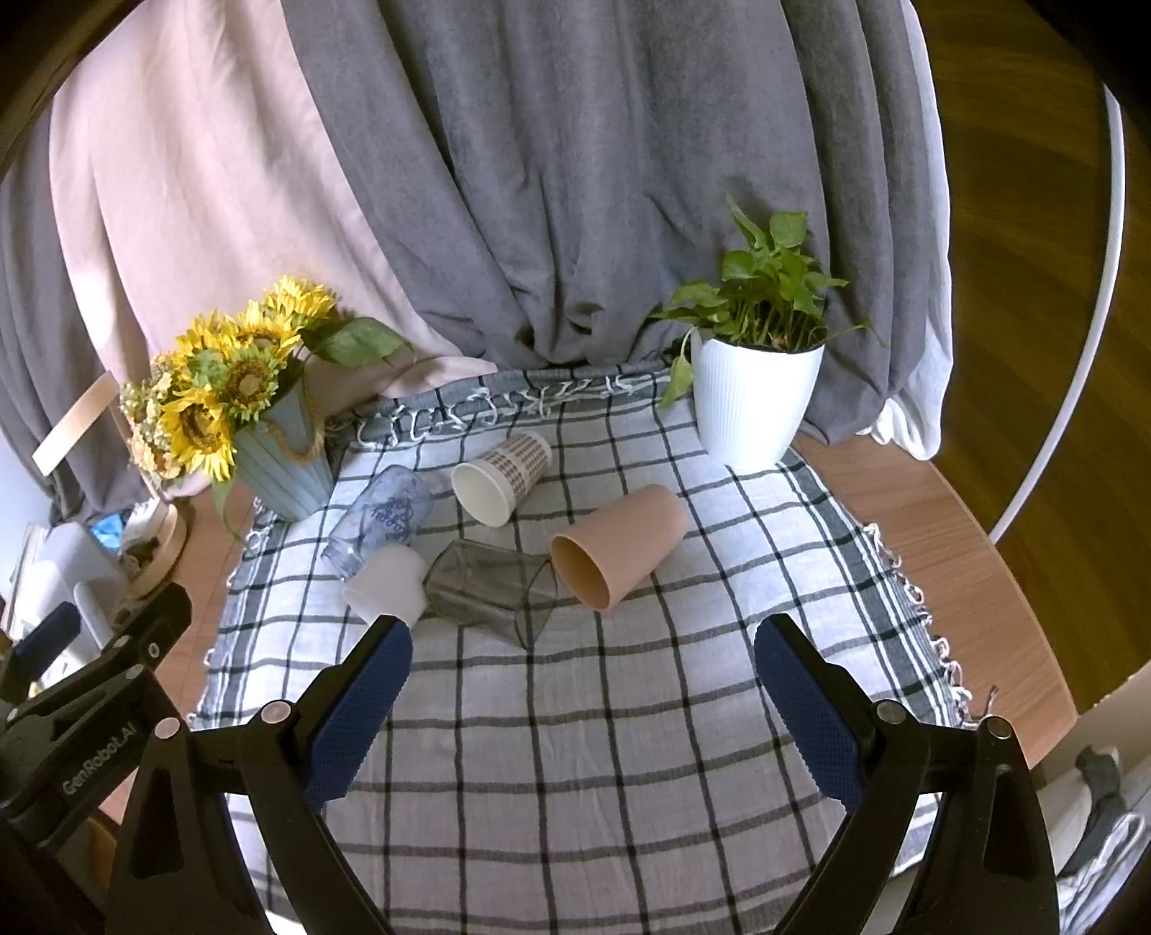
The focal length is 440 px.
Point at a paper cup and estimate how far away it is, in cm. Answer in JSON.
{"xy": [489, 485], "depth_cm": 40.6}
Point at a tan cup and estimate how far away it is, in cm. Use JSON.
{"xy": [613, 546], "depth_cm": 33.1}
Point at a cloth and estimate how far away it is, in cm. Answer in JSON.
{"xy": [617, 777], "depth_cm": 26.2}
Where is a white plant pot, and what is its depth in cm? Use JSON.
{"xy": [753, 397], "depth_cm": 39.0}
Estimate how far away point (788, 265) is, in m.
0.30
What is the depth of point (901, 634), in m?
0.30
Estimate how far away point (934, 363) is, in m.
0.39
